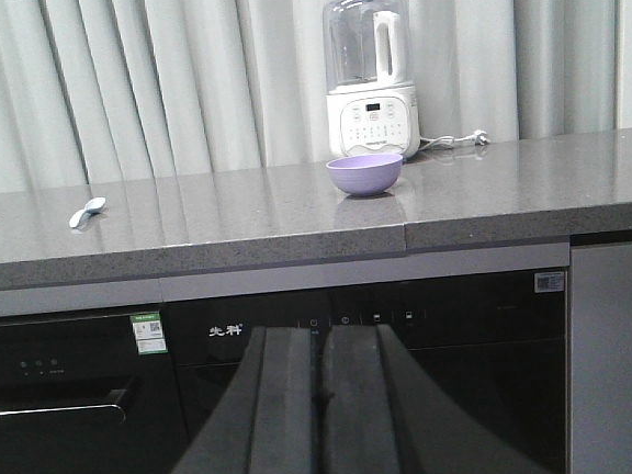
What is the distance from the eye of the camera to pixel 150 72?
1344 mm

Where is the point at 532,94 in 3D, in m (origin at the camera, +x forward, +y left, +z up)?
(1.307, -0.521, 0.343)

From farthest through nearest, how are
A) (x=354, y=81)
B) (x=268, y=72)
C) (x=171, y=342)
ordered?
(x=268, y=72) > (x=354, y=81) > (x=171, y=342)

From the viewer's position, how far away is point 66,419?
0.846 meters

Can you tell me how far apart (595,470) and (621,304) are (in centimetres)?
27.3

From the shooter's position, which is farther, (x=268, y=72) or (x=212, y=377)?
(x=268, y=72)

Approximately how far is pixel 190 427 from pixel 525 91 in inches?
41.41

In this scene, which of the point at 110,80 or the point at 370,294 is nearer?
the point at 370,294

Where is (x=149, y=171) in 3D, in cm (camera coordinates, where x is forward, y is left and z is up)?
(142.5, 43.3, 17.1)

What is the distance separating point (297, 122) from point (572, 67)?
67.2 cm

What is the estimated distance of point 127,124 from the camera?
1.381 m

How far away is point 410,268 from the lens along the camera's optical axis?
0.782 metres

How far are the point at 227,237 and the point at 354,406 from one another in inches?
28.28

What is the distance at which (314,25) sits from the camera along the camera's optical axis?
50.33 inches

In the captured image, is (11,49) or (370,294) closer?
(370,294)

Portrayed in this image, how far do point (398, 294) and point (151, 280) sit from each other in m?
0.364

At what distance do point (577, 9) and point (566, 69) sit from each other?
0.135 m

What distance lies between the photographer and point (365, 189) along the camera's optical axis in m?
0.908

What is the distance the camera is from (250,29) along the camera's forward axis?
4.271 ft

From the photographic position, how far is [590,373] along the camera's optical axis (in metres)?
0.806

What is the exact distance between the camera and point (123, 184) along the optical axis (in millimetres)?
1354

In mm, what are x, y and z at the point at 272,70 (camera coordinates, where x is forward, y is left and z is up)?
(1315, 105, 404)

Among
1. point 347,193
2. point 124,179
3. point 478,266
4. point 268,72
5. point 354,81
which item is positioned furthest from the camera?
point 124,179
